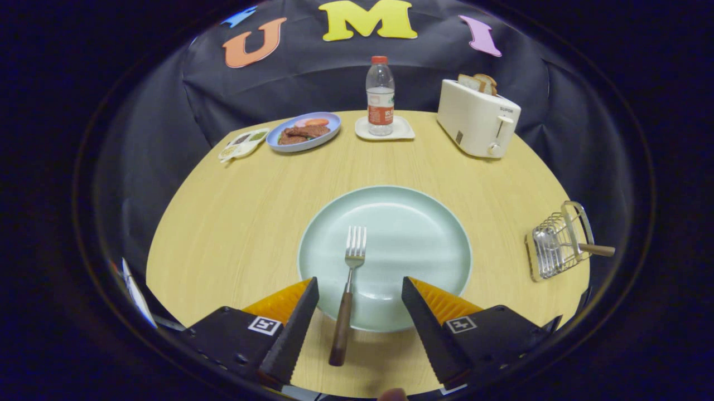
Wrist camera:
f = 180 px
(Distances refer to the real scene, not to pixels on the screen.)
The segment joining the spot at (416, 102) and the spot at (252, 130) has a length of 65.1 cm.
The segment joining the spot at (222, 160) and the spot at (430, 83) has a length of 78.7 cm.
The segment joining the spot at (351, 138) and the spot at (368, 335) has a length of 44.8 cm.
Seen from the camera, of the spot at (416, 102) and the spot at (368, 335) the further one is the spot at (416, 102).
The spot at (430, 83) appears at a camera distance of 49.8 cm.
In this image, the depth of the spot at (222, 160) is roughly 39.8 cm.
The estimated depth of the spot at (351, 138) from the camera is 41.9 cm.
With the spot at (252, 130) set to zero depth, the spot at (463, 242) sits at -34.0 cm.
